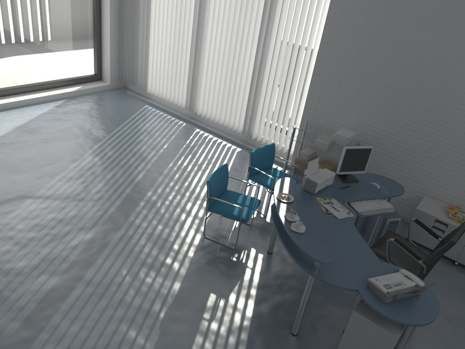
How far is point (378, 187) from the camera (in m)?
4.433
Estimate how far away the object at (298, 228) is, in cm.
331.0
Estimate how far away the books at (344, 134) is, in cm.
523.8
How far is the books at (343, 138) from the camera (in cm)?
526.5
